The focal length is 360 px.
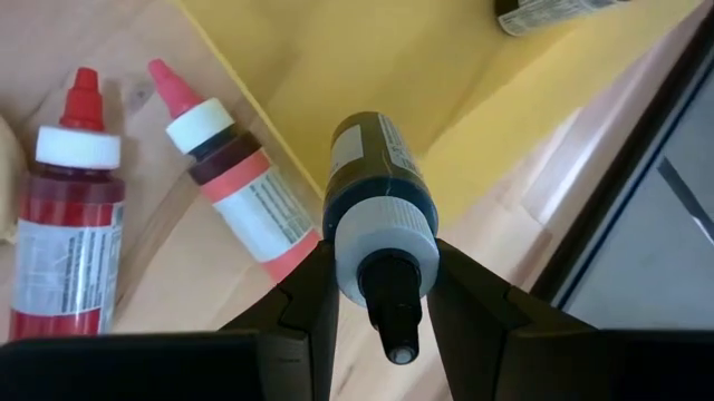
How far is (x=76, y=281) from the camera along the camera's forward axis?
0.476ft

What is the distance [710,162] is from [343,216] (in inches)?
14.09

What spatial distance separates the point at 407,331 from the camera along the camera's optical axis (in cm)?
7.2

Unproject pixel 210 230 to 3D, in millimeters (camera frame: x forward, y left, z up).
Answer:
(191, 76, -17)

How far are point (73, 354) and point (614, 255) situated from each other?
330 millimetres

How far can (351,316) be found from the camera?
226 millimetres

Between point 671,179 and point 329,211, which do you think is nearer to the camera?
point 329,211

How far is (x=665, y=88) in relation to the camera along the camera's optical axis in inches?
11.17

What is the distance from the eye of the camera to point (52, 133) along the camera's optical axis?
0.456 feet

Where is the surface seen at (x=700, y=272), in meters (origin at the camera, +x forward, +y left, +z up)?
(0.316, -0.303, -0.066)

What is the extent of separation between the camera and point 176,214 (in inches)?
7.25

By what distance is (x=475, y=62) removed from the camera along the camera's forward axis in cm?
22.9

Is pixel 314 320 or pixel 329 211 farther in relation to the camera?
pixel 329 211

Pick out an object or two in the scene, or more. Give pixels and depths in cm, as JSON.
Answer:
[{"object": "red bottle", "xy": [65, 241], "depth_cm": 14.1}, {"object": "dark olive dropper bottle", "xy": [372, 177], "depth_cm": 10.4}]

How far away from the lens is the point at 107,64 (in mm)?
165

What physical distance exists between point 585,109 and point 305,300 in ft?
0.92

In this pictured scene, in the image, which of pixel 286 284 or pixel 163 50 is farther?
pixel 163 50

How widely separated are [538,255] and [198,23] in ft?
0.88
